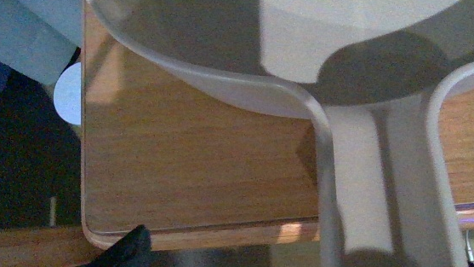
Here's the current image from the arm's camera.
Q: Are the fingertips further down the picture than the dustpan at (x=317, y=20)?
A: yes
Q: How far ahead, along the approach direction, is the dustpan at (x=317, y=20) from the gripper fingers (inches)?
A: 4.1 in
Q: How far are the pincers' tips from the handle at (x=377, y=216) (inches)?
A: 1.1 in
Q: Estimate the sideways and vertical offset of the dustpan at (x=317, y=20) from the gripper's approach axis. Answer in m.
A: 0.025 m to the right and 0.050 m up
